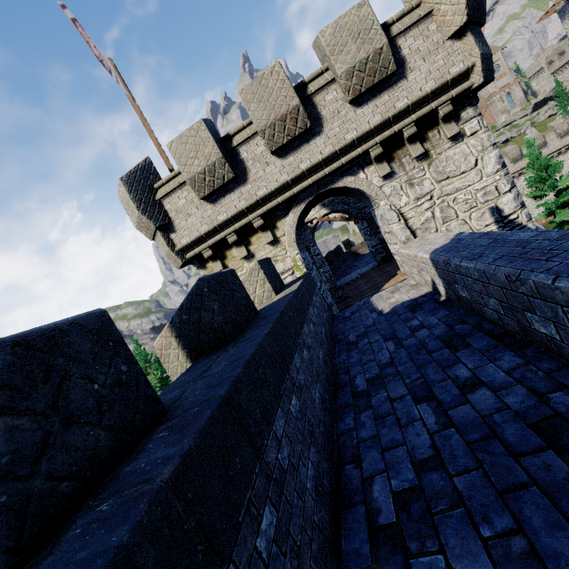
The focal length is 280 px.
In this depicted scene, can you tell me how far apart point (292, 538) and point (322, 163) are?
8.28 meters

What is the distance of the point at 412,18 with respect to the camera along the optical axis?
7270mm

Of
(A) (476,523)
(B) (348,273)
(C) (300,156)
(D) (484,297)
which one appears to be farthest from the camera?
(B) (348,273)

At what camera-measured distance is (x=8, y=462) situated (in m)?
1.34

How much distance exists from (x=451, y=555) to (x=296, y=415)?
4.96ft

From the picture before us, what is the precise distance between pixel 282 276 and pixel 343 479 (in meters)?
6.91

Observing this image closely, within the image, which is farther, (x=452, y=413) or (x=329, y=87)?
(x=329, y=87)

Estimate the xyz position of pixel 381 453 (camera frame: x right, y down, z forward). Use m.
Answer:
(1.05, 1.83, 3.07)

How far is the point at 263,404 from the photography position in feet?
8.00

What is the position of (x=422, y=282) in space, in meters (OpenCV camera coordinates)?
(3.57, -0.06, 7.34)

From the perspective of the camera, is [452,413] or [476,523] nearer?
[476,523]

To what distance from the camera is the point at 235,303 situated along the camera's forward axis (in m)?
4.48

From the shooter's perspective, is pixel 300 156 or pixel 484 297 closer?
pixel 484 297

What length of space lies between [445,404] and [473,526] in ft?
4.44

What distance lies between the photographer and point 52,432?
155cm

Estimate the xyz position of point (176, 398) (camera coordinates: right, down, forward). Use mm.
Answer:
(-977, 1033, 2572)

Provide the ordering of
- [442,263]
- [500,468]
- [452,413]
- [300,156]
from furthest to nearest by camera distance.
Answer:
[300,156]
[442,263]
[452,413]
[500,468]

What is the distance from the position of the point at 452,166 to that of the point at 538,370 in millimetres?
6989

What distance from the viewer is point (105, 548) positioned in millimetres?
1036

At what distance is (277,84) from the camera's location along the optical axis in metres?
7.62

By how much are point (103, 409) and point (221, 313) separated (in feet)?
7.06

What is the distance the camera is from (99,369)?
1960 mm

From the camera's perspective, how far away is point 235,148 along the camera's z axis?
8.57m
